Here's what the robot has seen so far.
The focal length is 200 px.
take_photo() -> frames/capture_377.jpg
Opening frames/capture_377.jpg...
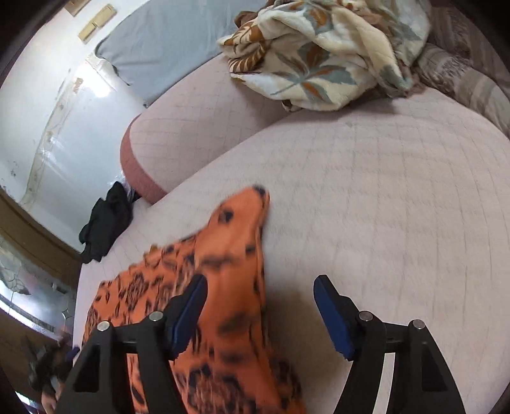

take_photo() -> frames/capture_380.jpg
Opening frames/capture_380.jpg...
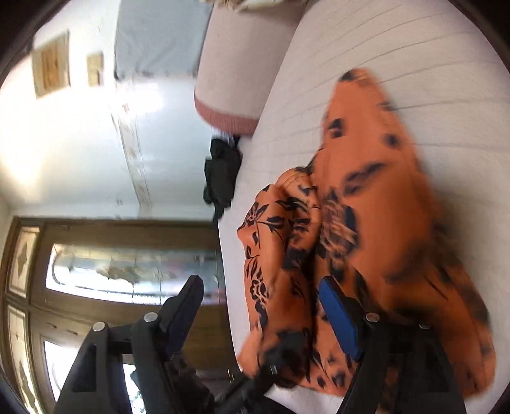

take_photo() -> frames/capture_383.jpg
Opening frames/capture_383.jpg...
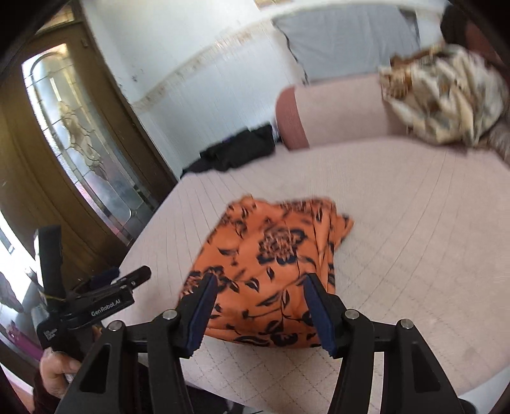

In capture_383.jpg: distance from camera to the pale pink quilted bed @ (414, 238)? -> Depth: 9.9 inches.
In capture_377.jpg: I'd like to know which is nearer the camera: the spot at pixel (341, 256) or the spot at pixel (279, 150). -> The nearer one is the spot at pixel (341, 256).
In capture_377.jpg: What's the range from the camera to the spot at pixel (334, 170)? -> That's 8.6 inches.
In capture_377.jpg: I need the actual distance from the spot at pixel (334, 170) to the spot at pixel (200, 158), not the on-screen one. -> About 12.9 inches, straight-line.
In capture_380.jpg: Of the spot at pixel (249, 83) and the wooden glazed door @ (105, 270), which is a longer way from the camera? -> The wooden glazed door @ (105, 270), I'd say.
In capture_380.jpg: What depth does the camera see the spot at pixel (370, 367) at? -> The depth is 1.7 inches.
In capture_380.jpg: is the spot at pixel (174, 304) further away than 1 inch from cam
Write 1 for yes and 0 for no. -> 1
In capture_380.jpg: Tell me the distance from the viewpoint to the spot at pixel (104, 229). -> It's about 43.5 inches away.
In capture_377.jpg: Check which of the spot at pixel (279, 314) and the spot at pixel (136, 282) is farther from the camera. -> the spot at pixel (136, 282)
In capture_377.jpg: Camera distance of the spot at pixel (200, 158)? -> Maybe 17.0 inches.
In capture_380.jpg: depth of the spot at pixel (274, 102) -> 15.2 inches.
